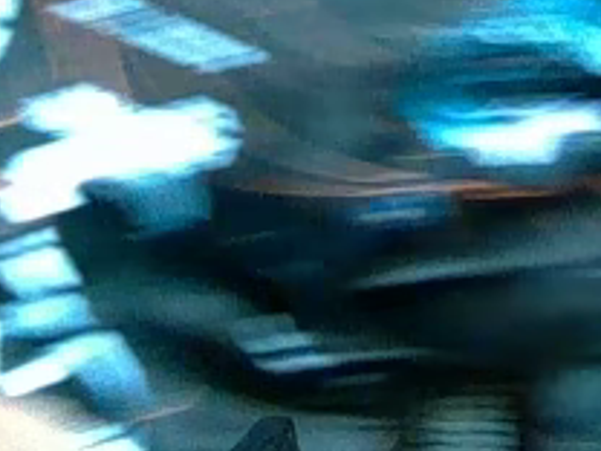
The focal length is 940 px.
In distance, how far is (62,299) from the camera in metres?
0.21

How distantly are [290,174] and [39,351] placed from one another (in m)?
0.08

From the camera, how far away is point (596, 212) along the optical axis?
164mm

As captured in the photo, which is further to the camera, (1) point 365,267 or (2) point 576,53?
(1) point 365,267

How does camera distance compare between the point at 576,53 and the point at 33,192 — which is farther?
the point at 33,192

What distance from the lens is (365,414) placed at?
0.655ft

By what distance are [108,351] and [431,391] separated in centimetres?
6.9

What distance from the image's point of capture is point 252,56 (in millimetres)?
170

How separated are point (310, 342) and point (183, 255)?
0.101 feet

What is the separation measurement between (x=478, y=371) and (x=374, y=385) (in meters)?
0.02

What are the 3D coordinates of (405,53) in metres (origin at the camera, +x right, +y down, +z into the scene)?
(0.019, -0.030, 0.164)

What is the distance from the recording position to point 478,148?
0.543 ft

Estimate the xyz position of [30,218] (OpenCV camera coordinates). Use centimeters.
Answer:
(-5.2, -0.2, 19.6)

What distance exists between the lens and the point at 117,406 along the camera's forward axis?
0.22 meters

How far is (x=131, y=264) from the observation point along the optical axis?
197 mm

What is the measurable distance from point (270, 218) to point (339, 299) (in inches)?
0.84

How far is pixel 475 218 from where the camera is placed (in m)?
0.17

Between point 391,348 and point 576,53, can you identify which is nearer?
point 576,53

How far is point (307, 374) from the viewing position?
0.654ft

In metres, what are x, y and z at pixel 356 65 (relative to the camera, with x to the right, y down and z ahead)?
(0.010, -0.029, 0.167)

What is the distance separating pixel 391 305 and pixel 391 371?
0.02 m
